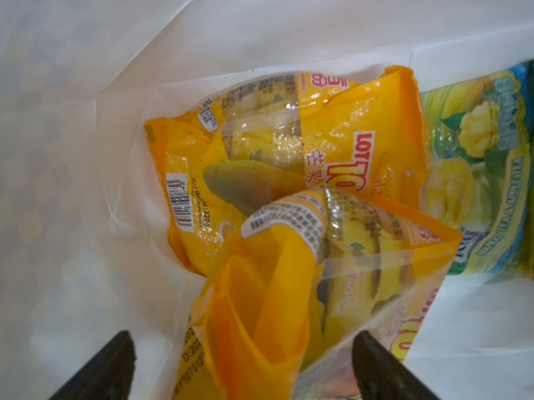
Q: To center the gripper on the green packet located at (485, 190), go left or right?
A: right
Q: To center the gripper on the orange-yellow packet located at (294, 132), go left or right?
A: right
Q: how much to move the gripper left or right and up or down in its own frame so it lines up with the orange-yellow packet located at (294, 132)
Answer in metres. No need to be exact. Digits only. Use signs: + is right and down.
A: (0.03, -0.05)
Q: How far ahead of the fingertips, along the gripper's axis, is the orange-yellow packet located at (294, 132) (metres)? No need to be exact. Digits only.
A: 0.09
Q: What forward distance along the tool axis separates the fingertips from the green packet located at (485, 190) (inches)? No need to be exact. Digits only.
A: 3
